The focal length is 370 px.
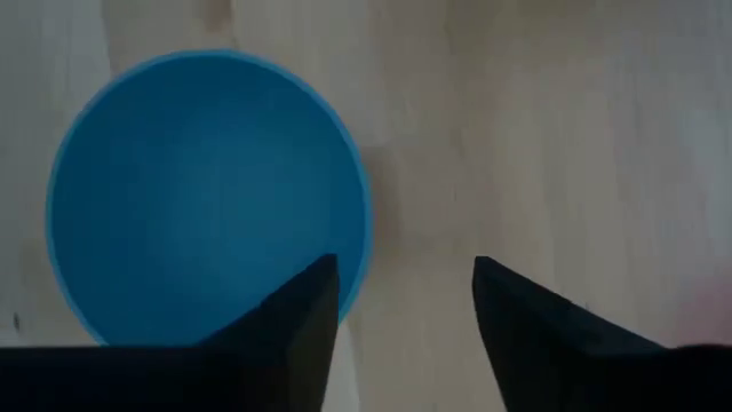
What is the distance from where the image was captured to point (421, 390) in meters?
0.234

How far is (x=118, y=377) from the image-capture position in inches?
1.46

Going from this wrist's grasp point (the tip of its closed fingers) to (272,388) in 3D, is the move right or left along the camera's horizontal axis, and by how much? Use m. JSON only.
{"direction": "left", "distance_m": 0.024}

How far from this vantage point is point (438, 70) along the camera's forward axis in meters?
0.227

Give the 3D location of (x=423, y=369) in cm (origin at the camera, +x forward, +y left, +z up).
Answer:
(23.3, -3.5, -10.1)

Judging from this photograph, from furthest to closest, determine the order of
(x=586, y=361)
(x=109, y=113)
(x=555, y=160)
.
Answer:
(x=555, y=160) > (x=109, y=113) > (x=586, y=361)

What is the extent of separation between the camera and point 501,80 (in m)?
0.224

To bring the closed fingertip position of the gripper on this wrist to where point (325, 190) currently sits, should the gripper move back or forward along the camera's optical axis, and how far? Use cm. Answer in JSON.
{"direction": "forward", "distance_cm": 9.8}

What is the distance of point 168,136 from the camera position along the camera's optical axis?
196 mm

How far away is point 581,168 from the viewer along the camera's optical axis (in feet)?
0.728

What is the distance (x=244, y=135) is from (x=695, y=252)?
27.0 cm

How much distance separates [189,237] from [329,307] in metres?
0.159

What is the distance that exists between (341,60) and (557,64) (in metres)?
0.130

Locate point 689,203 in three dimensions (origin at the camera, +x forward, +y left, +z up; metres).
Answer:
(0.218, -0.189, 0.002)

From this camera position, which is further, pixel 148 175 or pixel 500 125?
pixel 500 125

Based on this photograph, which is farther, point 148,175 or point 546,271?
point 546,271

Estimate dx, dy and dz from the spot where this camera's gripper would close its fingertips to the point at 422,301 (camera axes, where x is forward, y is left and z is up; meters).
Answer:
(0.123, -0.023, -0.040)

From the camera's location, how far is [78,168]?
17.3 centimetres

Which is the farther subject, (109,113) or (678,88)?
(678,88)

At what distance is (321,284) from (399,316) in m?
0.161

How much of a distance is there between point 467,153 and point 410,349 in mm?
126

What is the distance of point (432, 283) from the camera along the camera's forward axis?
23.1 centimetres

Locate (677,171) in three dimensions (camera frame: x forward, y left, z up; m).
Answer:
(0.218, -0.182, 0.021)

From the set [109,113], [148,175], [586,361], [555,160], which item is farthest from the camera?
[555,160]

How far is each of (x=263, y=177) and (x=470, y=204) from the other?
0.407 feet

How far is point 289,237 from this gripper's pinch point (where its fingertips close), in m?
0.123

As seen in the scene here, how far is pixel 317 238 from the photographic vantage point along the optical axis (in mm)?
215
